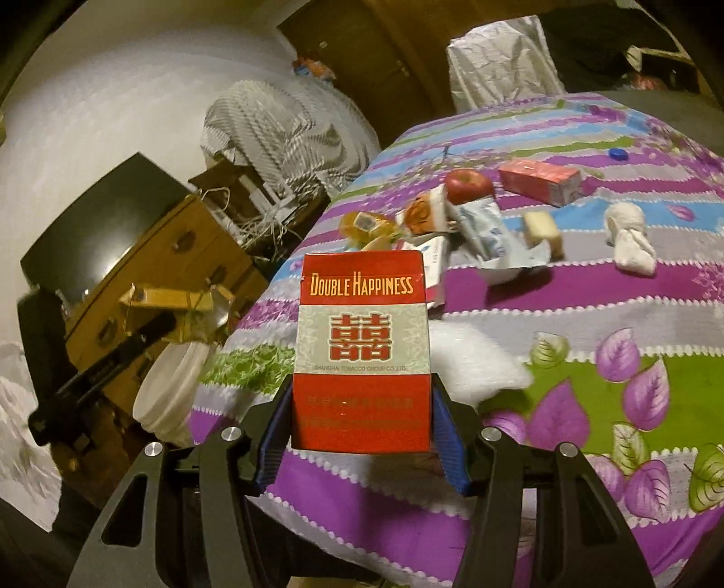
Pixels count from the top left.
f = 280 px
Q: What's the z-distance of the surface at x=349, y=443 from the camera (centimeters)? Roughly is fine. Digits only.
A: 10
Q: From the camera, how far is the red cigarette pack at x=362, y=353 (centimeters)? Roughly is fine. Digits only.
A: 11
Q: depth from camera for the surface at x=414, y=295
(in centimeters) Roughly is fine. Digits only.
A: 12
